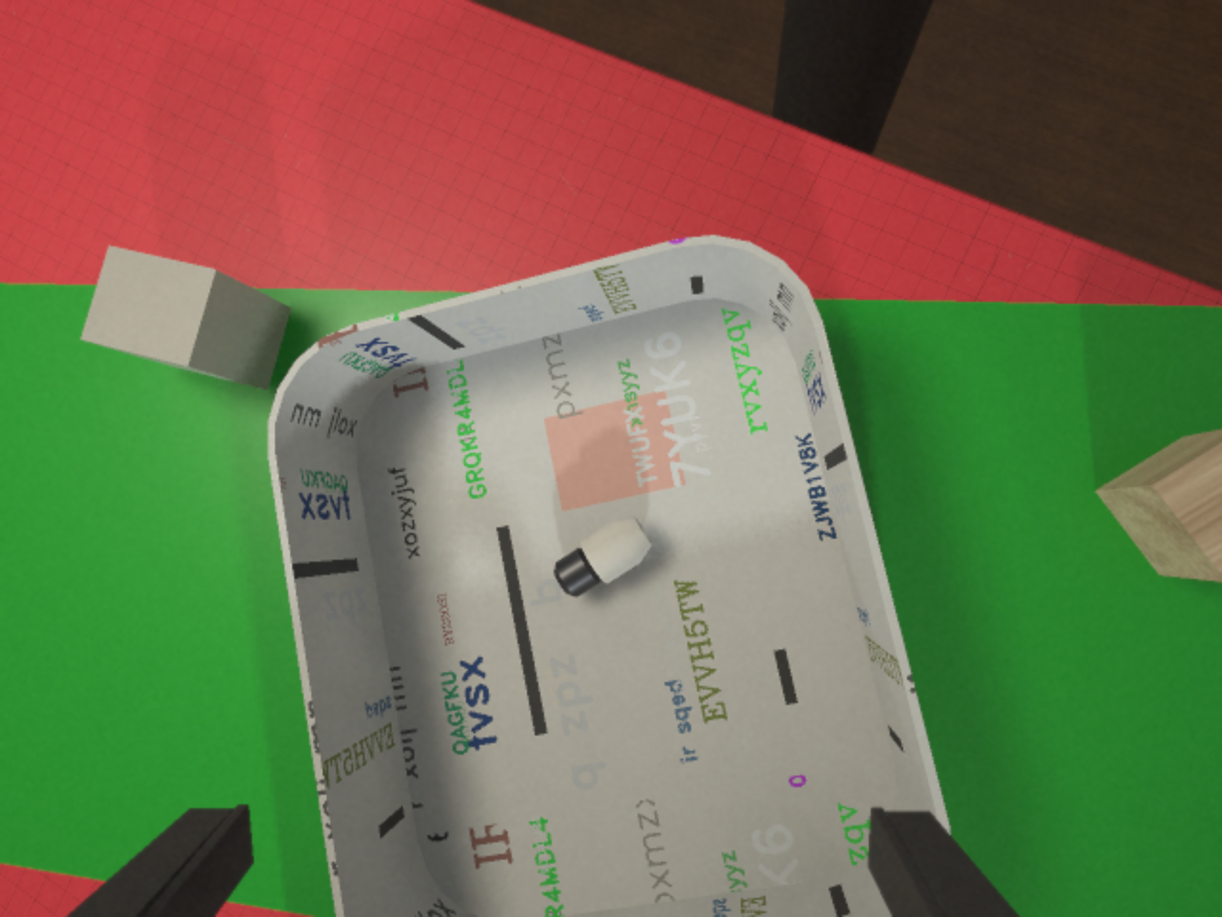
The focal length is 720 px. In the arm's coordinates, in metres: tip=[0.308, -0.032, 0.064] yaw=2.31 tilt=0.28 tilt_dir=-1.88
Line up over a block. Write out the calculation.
Block: pixel (1175, 507)
Going straight down, the gripper lands at: (651, 662)
Offset right in the image ≈ 0.158 m
Offset up in the image ≈ 0.055 m
Image right, in the arm's axes = (cos(yaw), sin(yaw)) = (cos(2.31), sin(2.31)) = (-0.674, 0.739)
Image up, in the arm's axes = (-sin(yaw), cos(yaw)) = (-0.739, -0.674)
Move = offset right × image right + offset up × image up = 0.158 × (-0.674, 0.739) + 0.055 × (-0.739, -0.674) = (-0.147, 0.080) m
Goal = tip + move = (0.308, -0.032) + (-0.147, 0.080) = (0.161, 0.048) m
Length of the move = √((-0.147)² + 0.080²) = 0.167 m
Lined up to begin with (within 0.02 m)? 0.167 ≥ 0.02, so no
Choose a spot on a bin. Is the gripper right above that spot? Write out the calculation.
Bin: pixel (629, 688)
Going straight down, the gripper lands at: (651, 662)
Offset right in the image ≈ -0.008 m
Offset up in the image ≈ -0.009 m
Image right, in the arm's axes = (cos(yaw), sin(yaw)) = (cos(2.31), sin(2.31)) = (-0.674, 0.739)
Image up, in the arm's axes = (-sin(yaw), cos(yaw)) = (-0.739, -0.674)
Move = offset right × image right + offset up × image up = -0.008 × (-0.674, 0.739) + (-0.009) × (-0.739, -0.674) = (0.012, 0.000) m
Goal = tip + move = (0.308, -0.032) + (0.012, 0.000) = (0.320, -0.032) m
Length of the move = √(0.012² + 0.000²) = 0.012 m
Lined up (within 0.02 m)? 0.012 < 0.02, so yes
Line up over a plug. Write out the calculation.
Plug: pixel (602, 556)
Going straight down, the gripper lands at: (651, 662)
Offset right in the image ≈ -0.015 m
Offset up in the image ≈ 0.038 m
Image right, in the arm's axes = (cos(yaw), sin(yaw)) = (cos(2.31), sin(2.31)) = (-0.674, 0.739)
Image up, in the arm's axes = (-sin(yaw), cos(yaw)) = (-0.739, -0.674)
Move = offset right × image right + offset up × image up = -0.015 × (-0.674, 0.739) + 0.038 × (-0.739, -0.674) = (-0.018, -0.037) m
Goal = tip + move = (0.308, -0.032) + (-0.018, -0.037) = (0.290, -0.069) m
Length of the move = √((-0.018)² + (-0.037)²) = 0.041 m
Lined up to begin with (within 0.02 m)? 0.041 ≥ 0.02, so no
